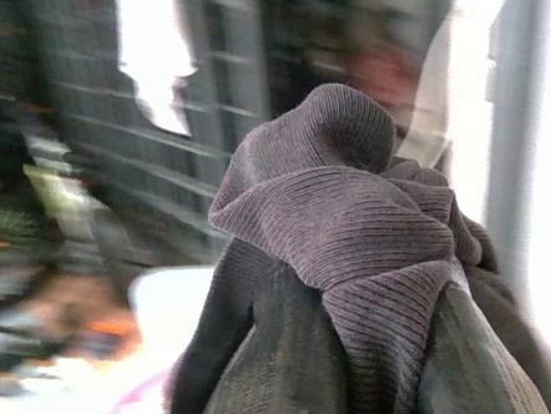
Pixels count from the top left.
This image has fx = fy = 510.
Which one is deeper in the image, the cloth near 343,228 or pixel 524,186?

pixel 524,186

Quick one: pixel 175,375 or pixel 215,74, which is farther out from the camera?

pixel 215,74

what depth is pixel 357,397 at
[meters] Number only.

0.062

